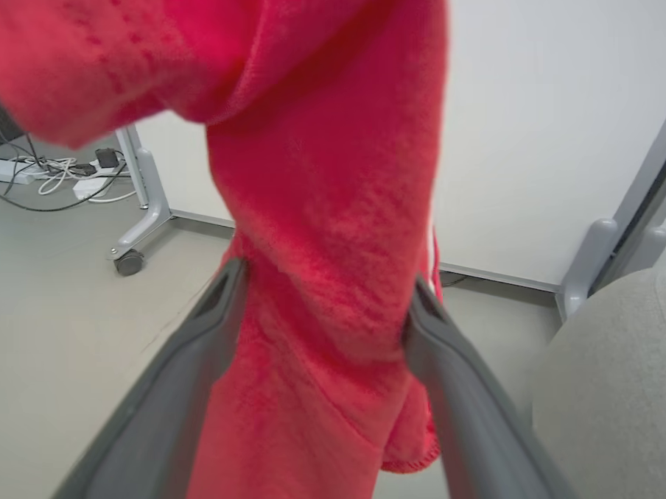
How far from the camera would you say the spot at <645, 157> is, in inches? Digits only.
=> 21.2
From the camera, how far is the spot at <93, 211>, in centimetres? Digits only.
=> 105.0
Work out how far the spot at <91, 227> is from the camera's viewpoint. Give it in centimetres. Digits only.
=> 98.3
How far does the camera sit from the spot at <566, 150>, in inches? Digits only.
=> 22.3
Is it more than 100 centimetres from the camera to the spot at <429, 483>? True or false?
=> False.
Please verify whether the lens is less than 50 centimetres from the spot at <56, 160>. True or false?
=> False.
